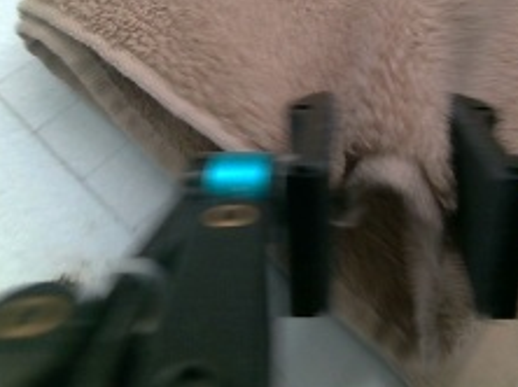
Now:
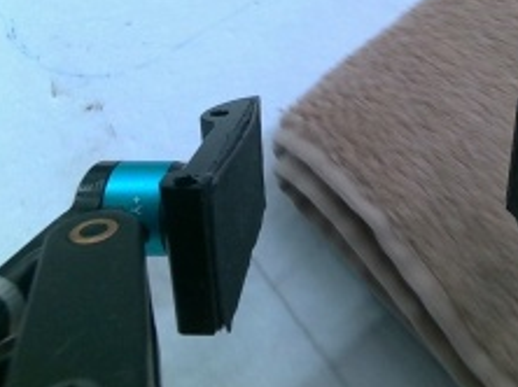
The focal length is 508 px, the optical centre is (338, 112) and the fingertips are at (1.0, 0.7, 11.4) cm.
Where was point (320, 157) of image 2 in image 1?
[54, 12]
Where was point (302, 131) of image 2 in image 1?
out of view
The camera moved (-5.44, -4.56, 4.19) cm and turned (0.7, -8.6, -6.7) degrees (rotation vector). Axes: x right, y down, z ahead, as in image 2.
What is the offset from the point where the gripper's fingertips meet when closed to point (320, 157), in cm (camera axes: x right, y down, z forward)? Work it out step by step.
In image 1: (54, 12)
Lens distortion: small
With the camera's turn undone = (54, 12) rotated by (-0.7, 8.6, 6.7) degrees = (159, -1)
Shift in x = 159 - 320 = -161 px
Pixels from centre = 159 - 338 = -179 px
Depth = (focal length × move right - pixels from centre × move ahead) / shift = (508 × (-5.44) - (-179) × 4.19) / (-161) = (-2763.52 - (-750.01)) / (-161) = -2013.51 / (-161) = 12.5 cm
Right of the camera = (x - centre x) × depth / focal length = (320 - 338) × 12.5 / 508 = -0.4 cm
Down from the camera = (y - centre y) × depth / focal length = (157 - 112) × 12.5 / 508 = 1.1 cm
Offset = (right, down, depth) - fingertips = (-0.4, 1.1, 12.5) - (1.0, 0.7, 11.4) = (-1.4, 0.4, 1.1) cm
Would the fingertips close on that exact spot? maybe
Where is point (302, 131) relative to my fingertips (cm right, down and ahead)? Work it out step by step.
In image 1: out of view, so can't triangulate
Depth by eye ≈ 12.1 cm
Right of the camera = (x - centre x) × depth / focal length = (302 - 338) × 12.1 / 508 = -0.9 cm
Down from the camera = (y - centre y) × depth / focal length = (131 - 112) × 12.1 / 508 = 0.5 cm
Offset = (right, down, depth) - fingertips = (-0.9, 0.5, 12.1) - (1.0, 0.7, 11.4) = (-1.9, -0.2, 0.7) cm
Would the fingertips close on that exact spot? maybe
